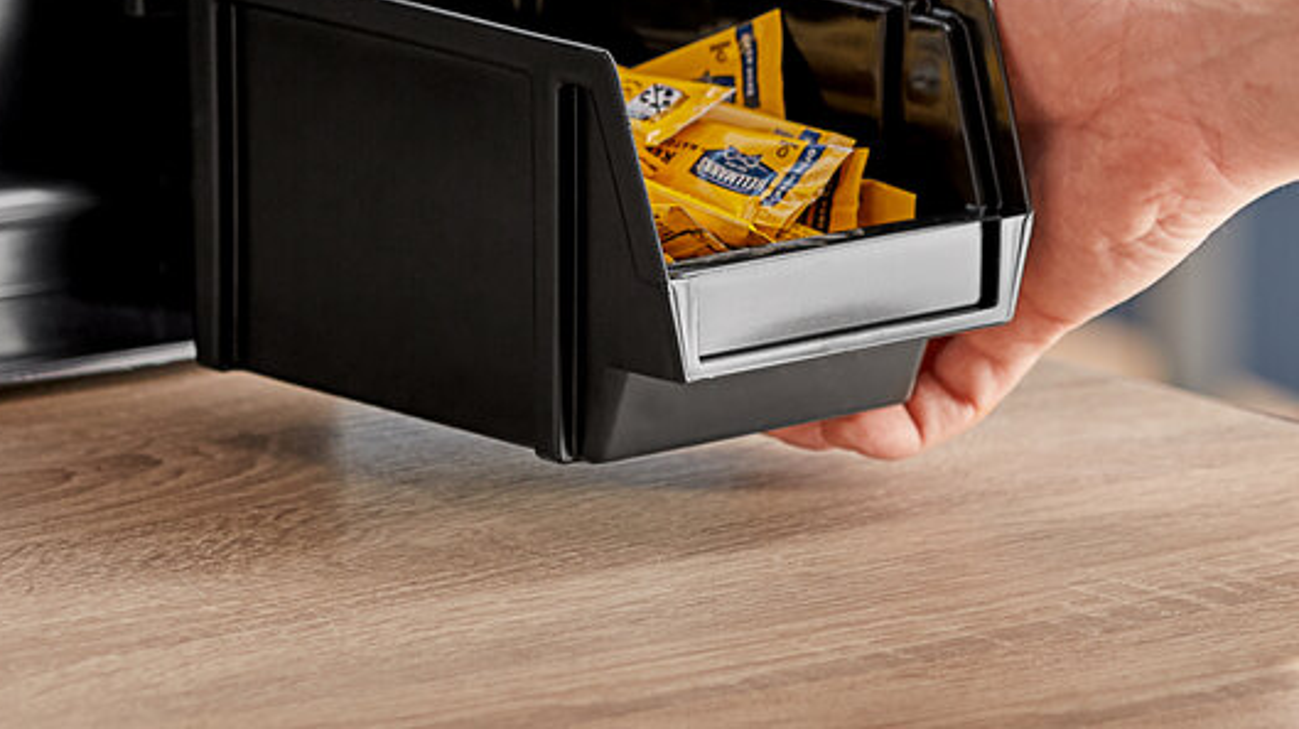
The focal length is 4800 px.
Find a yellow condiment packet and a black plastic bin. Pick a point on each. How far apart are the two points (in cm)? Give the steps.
Yellow condiment packet: pixel (745, 173), depth ≈ 118.2 cm
Black plastic bin: pixel (529, 185), depth ≈ 115.5 cm
Offset in the image plane ≈ 5.3 cm
Depth offset = 118.2 - 115.5 = 2.7 cm
Total distance = sqrt(offset in the image plane^2 + depth offset^2) = sqrt(5.3^2 + 2.7^2) = 5.9 cm
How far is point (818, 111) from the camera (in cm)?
122.8
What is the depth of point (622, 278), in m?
1.140
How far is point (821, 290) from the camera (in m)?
1.154
